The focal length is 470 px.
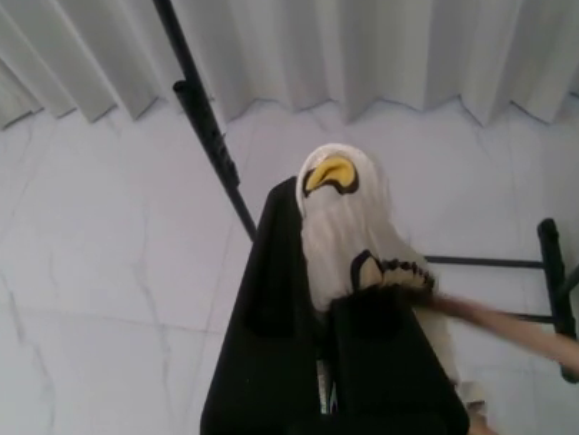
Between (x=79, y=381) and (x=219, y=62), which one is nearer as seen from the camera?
(x=79, y=381)

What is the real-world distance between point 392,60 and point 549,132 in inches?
20.00

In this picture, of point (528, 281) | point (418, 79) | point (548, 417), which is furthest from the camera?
point (418, 79)

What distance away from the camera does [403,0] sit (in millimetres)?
1179

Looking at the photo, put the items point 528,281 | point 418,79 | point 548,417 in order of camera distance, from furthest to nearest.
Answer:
point 418,79 → point 528,281 → point 548,417

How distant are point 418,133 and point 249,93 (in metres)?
0.567

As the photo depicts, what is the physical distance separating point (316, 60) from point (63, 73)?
33.65 inches

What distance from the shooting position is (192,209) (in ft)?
4.674

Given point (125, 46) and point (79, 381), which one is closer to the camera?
point (79, 381)

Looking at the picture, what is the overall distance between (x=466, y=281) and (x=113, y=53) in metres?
1.260

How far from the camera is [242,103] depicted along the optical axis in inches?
61.32

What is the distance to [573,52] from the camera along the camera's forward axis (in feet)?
3.879

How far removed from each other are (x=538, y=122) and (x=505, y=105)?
11.6cm

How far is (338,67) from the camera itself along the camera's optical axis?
1346 millimetres

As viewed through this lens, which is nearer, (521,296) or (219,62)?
(521,296)

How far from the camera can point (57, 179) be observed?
61.37 inches

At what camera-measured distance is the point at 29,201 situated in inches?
60.20

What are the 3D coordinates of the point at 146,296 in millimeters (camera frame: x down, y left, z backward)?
(227, 407, -1298)

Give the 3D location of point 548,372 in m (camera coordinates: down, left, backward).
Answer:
(0.352, -0.585, -1.080)

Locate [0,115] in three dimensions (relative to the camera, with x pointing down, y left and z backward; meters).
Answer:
(-0.394, 1.114, -1.698)

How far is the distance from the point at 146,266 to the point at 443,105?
1048 millimetres

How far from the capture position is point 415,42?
1268 mm

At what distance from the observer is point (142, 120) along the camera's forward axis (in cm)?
163.5
